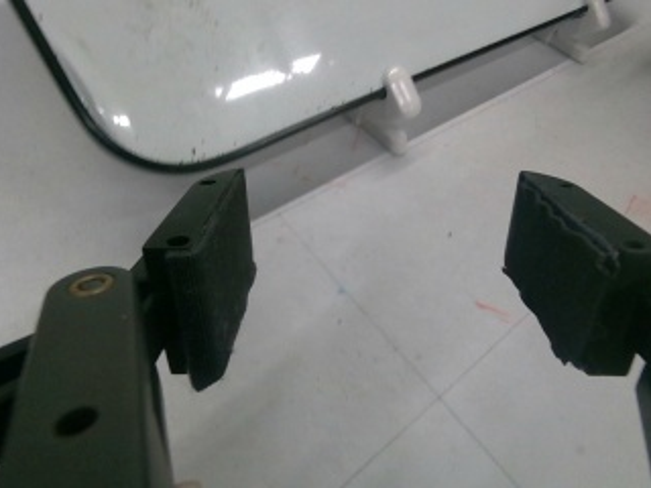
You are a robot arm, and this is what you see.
> What depth does the camera see pixel 338,224 at? Answer in inches. Answer in JSON.
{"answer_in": 7.2}
> Does the camera see pixel 9,90 at a greater distance than pixel 338,310? Answer in JSON.
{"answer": true}
> nearer the camera? pixel 298,393 or pixel 605,369
Answer in JSON.
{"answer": "pixel 605,369"}
> Quick one: pixel 70,297 or pixel 440,352, which is farther out from the camera? Answer in JSON.
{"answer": "pixel 440,352"}
> If you stretched a string from pixel 70,297 straight to pixel 440,352, how long would it be? Answer in inches. Answer in JSON.
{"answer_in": 4.7}
